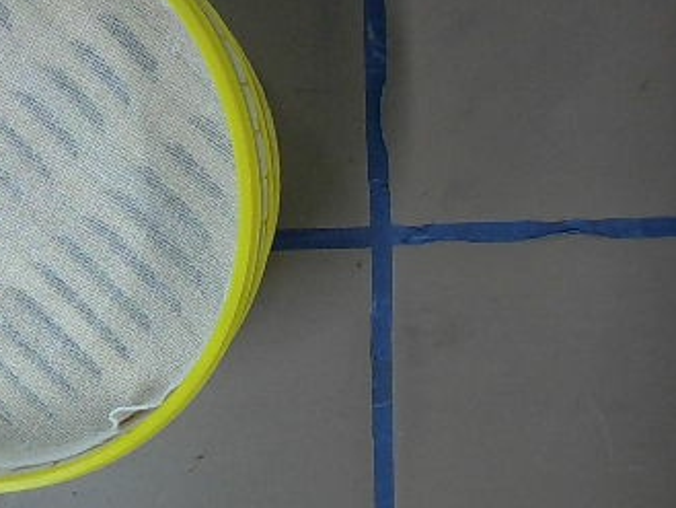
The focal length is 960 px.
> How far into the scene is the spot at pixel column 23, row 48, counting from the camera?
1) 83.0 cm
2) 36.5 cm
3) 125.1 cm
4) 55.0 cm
2) 36.5 cm
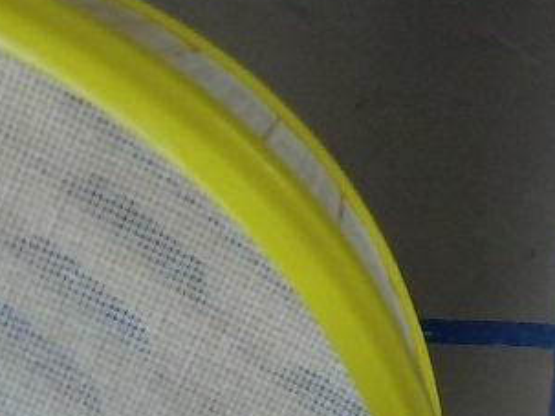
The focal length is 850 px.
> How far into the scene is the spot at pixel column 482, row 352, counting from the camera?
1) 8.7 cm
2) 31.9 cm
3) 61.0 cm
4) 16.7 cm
2) 31.9 cm
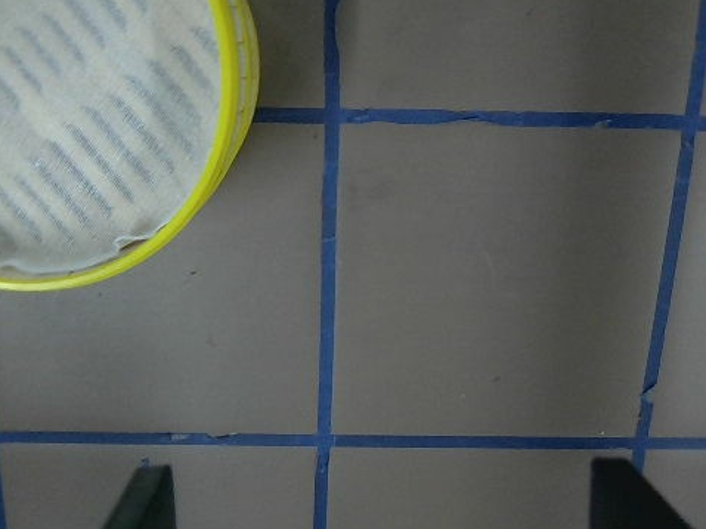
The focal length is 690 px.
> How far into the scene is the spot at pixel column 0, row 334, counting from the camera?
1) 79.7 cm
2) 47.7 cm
2) 47.7 cm
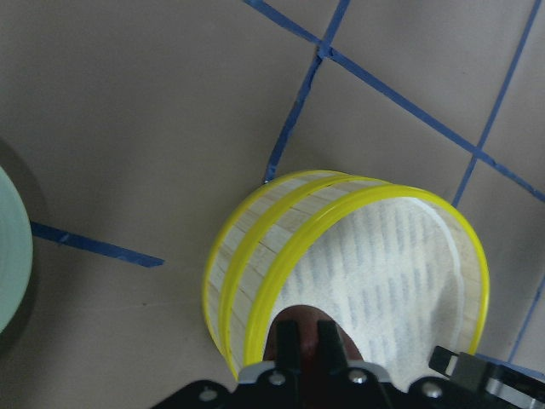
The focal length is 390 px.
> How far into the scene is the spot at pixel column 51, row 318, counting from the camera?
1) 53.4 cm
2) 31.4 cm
2) 31.4 cm
